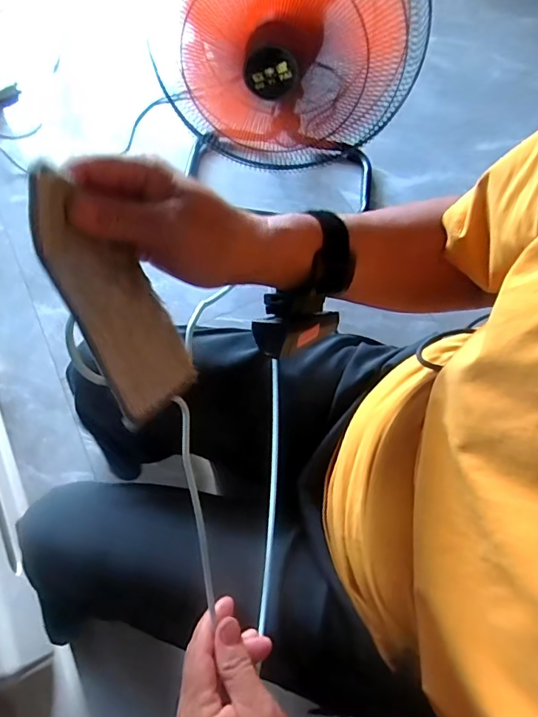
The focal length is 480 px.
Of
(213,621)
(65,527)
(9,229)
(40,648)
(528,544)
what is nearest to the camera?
(528,544)

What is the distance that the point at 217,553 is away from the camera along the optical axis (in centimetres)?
42.8

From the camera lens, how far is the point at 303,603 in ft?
1.336

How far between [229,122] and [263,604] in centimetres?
125.9

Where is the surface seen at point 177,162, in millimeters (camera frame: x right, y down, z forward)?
(-272, -559, 1387)

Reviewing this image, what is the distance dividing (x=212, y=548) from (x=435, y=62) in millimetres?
1778

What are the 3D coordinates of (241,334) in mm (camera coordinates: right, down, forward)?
(-32, -24, 499)

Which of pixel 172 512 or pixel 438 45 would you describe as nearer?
pixel 172 512

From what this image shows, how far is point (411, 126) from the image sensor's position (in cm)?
148.1

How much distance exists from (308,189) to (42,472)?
3.180ft

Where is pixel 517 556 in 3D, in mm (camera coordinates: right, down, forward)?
(118, 96, 246)

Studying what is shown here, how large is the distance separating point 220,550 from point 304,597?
8.2 cm

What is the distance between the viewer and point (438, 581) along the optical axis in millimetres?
289

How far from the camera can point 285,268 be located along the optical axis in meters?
0.332

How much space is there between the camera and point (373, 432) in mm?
414

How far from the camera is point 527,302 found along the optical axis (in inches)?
10.45

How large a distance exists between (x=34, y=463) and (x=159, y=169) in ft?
2.707

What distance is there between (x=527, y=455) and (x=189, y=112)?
1211mm

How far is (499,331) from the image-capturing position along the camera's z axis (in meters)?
0.273

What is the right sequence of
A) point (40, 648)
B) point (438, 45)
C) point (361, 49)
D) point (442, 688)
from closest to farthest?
point (442, 688)
point (40, 648)
point (361, 49)
point (438, 45)

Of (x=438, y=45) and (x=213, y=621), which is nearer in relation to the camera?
(x=213, y=621)

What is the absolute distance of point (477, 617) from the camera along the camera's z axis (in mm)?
264

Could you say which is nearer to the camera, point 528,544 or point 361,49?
point 528,544
